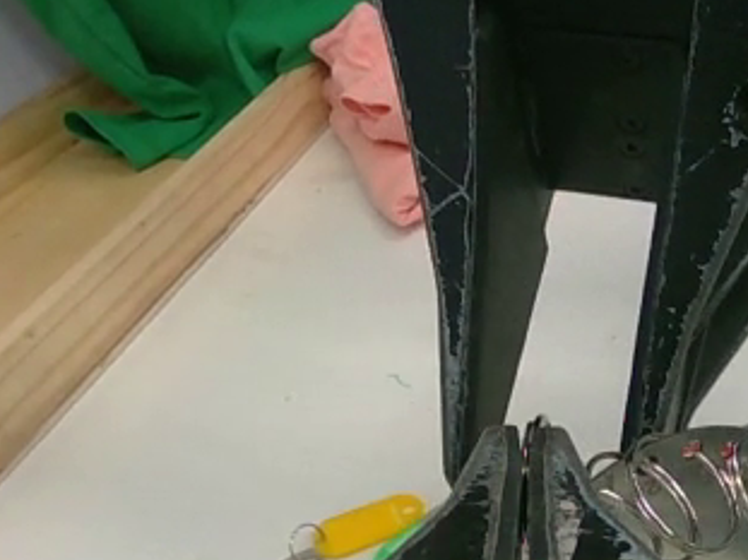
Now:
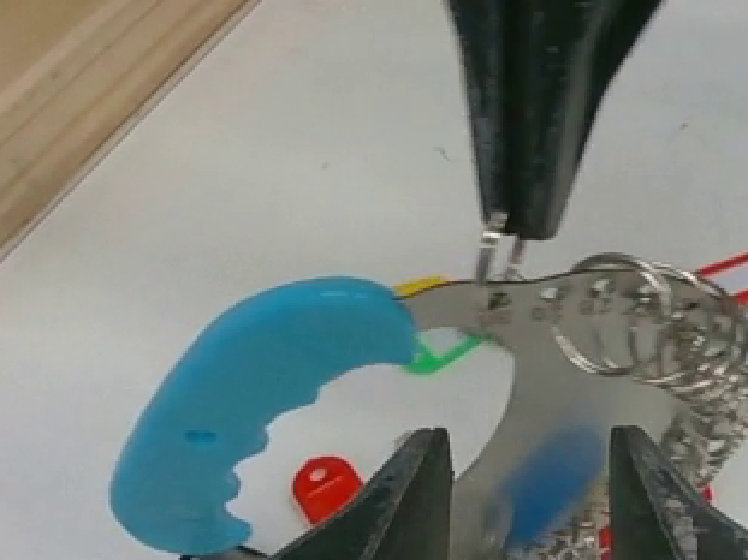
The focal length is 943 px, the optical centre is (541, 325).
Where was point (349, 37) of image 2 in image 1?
[301, 279]
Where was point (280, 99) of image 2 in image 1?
[240, 340]
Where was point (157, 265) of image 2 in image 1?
[131, 505]
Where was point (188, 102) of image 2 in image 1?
[152, 348]
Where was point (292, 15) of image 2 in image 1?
[245, 263]
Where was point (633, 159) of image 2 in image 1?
[572, 371]
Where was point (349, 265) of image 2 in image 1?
[319, 489]
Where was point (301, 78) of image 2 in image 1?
[259, 319]
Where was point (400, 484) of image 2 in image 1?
on the gripper
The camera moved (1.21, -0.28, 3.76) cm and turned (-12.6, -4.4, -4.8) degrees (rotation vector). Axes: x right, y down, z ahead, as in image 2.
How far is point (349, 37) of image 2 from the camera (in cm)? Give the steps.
Match in image 1: (301, 279)
Lens distortion: small
With the camera's turn undone = (301, 279) rotated by (12.6, 4.4, 4.8) degrees = (383, 50)
Shift in x = 383 - 349 = 34 px
Pixels from centre = 383 - 541 = -158 px
Depth = (focal length × move right - pixels from centre × move ahead) / shift = (943 × 1.21 - (-158) × 3.76) / 34 = (1141.03 - (-594.08)) / 34 = 1735.11 / 34 = 51.0 cm
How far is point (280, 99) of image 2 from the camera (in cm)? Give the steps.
Match in image 1: (240, 340)
Lens distortion: small
With the camera's turn undone = (240, 340) rotated by (12.6, 4.4, 4.8) degrees = (321, 109)
Shift in x = 321 - 280 = 41 px
Pixels from centre = 321 - 541 = -220 px
Depth = (focal length × move right - pixels from centre × move ahead) / shift = (943 × 1.21 - (-220) × 3.76) / 41 = (1141.03 - (-827.2)) / 41 = 1968.23 / 41 = 48.0 cm
